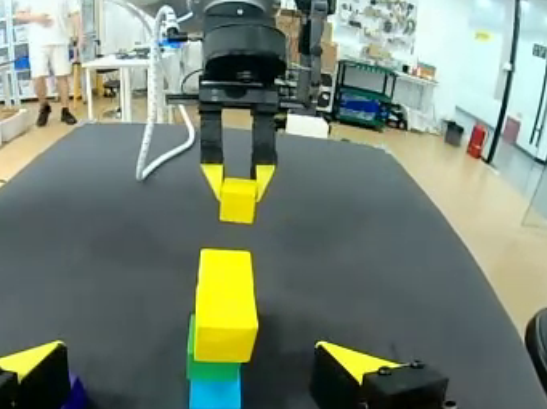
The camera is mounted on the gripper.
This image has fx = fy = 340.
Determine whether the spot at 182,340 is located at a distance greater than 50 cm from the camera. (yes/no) no
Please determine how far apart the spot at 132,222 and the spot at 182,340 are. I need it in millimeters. In the real scene, the spot at 132,222 and the spot at 182,340 are separated by 175 mm, point to point.
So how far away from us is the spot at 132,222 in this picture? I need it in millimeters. In camera coordinates, the spot at 132,222 has a depth of 359 mm.
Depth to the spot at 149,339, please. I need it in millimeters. The distance from the camera to the spot at 149,339 is 231 mm.
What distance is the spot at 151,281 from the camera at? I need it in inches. The spot at 151,281 sits 11 in from the camera.
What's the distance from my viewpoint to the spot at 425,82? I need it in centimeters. The distance between the lens and the spot at 425,82 is 418 cm.
